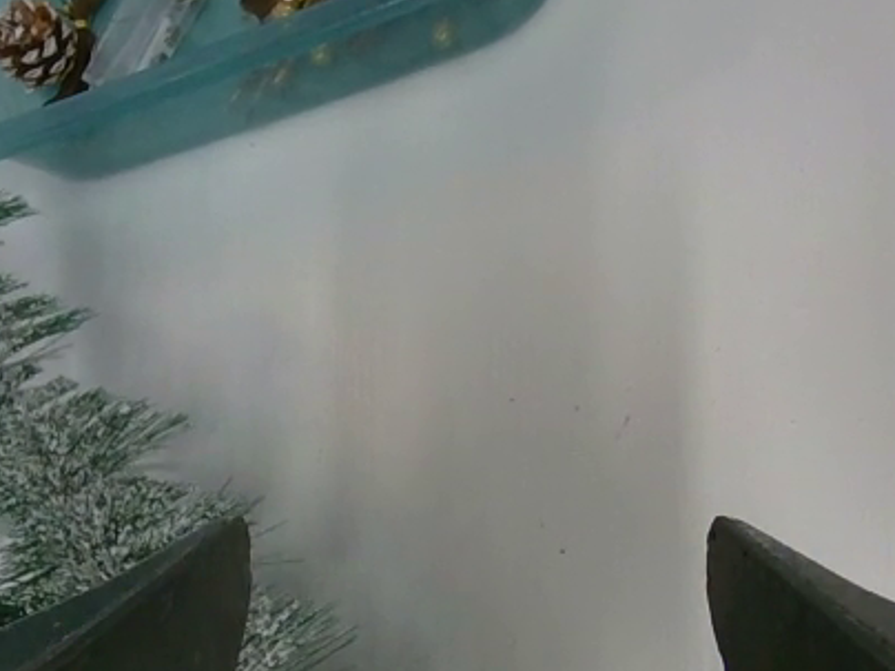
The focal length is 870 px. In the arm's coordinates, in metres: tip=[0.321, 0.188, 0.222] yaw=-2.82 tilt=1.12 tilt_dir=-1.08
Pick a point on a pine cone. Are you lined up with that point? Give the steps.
Pine cone: pixel (32, 38)
Going straight down, the gripper lands at: (648, 579)
Gap right in the image ≈ -0.297 m
Gap up in the image ≈ 0.283 m
Image right, in the arm's axes = (cos(yaw), sin(yaw)) = (cos(-2.82), sin(-2.82)) = (-0.949, -0.316)
Image up, in the arm's axes = (-sin(yaw), cos(yaw)) = (0.316, -0.949)
Move = gap right × image right + gap up × image up = -0.297 × (-0.949, -0.316) + 0.283 × (0.316, -0.949) = (0.371, -0.175) m
New position = tip + move = (0.321, 0.188) + (0.371, -0.175) = (0.692, 0.013) m
Length of the move = √(0.371² + (-0.175)²) = 0.410 m
Lined up (within 0.02 m)? 0.410 ≥ 0.02, so no
